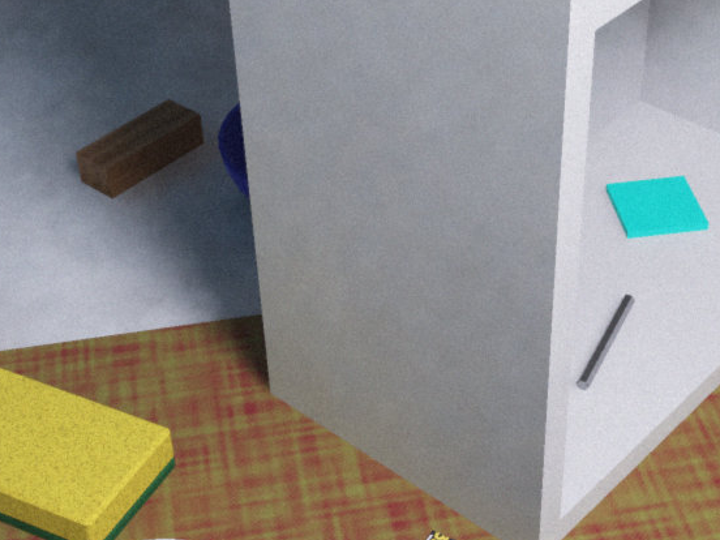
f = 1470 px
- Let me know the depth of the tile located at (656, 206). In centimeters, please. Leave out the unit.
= 81.1
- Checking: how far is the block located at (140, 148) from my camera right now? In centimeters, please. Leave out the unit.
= 87.4
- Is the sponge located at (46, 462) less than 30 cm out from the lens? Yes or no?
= No.
